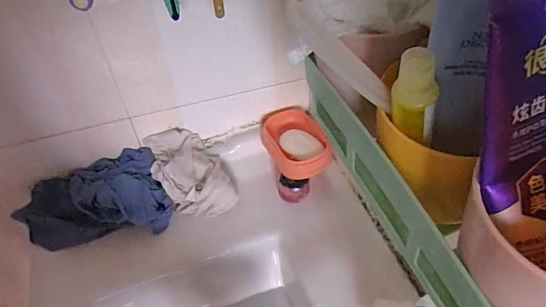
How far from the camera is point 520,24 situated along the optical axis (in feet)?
0.41

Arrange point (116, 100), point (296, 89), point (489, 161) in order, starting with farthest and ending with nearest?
point (296, 89)
point (116, 100)
point (489, 161)

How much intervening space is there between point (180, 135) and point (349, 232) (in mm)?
303

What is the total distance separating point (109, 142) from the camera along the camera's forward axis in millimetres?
642

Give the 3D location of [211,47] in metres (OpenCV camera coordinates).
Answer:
(-0.090, -0.156, 0.605)

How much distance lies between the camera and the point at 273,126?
2.292 feet

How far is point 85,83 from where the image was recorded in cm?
58.1

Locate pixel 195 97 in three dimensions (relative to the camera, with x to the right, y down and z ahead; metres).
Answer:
(-0.119, -0.088, 0.640)

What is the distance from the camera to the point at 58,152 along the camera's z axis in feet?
2.06

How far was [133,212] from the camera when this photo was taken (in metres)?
0.61

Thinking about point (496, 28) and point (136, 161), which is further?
point (136, 161)

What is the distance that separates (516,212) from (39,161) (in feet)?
2.10

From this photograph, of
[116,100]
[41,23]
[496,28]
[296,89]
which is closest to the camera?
[496,28]

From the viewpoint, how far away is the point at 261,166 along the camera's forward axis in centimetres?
69.9

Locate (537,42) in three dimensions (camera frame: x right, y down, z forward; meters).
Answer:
(0.087, -0.036, 0.129)

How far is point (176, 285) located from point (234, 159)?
8.53 inches

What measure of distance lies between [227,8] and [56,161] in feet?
1.12

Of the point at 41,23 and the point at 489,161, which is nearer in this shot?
the point at 489,161

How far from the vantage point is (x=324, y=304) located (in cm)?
54.8

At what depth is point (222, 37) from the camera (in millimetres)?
598

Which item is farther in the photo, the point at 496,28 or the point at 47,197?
the point at 47,197

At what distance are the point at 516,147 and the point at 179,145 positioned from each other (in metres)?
0.57

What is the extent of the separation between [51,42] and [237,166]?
320 millimetres
